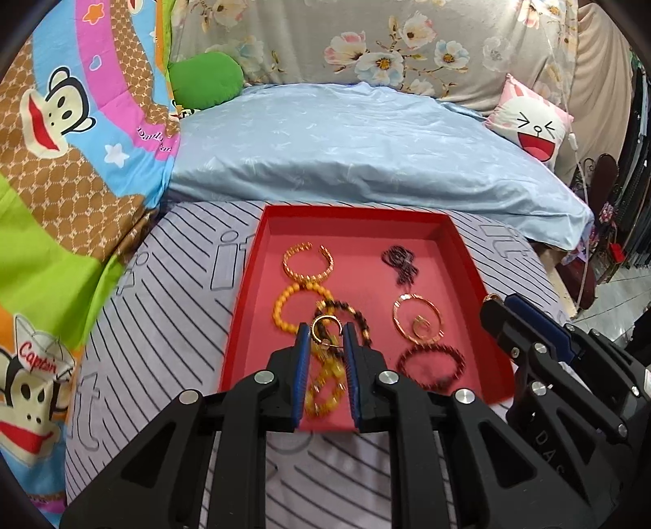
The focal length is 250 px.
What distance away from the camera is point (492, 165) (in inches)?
19.90

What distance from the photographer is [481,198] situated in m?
0.444

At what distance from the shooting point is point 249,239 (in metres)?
0.328

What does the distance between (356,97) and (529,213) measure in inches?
28.53

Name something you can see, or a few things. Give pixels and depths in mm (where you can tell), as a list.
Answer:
- blue bed (366, 143): 490 mm
- gold cuff (307, 263): 300 mm
- red tray (468, 261): 252 mm
- gold hoop earring (324, 324)

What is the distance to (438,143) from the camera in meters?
0.545

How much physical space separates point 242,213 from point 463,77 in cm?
119.1

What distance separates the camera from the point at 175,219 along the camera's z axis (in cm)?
35.4

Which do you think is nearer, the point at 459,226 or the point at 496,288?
the point at 496,288

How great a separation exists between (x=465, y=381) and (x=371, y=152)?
0.427m

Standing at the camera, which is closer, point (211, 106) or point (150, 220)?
point (150, 220)

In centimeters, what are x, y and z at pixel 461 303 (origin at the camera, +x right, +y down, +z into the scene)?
(15.9, 4.6, 26.1)

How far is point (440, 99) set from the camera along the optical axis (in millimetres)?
924

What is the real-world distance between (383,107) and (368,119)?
206 millimetres

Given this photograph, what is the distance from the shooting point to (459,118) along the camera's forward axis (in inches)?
32.07

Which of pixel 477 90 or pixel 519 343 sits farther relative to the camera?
pixel 477 90

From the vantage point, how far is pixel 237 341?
19.7 centimetres

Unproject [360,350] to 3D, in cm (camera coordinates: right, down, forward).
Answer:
(1.4, 3.5, 9.5)
